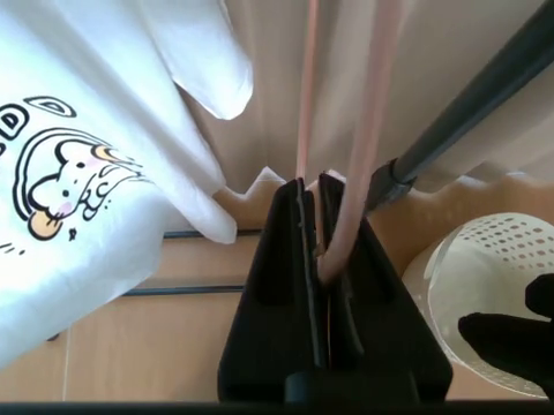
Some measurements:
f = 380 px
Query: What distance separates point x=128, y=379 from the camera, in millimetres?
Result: 1041mm
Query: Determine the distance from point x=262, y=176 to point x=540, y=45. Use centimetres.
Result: 100.9cm
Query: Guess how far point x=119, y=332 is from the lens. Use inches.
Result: 42.2in
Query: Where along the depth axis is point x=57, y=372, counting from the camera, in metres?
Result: 1.049m
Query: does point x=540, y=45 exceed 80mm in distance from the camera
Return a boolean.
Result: true
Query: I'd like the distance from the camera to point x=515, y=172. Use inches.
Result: 46.4in
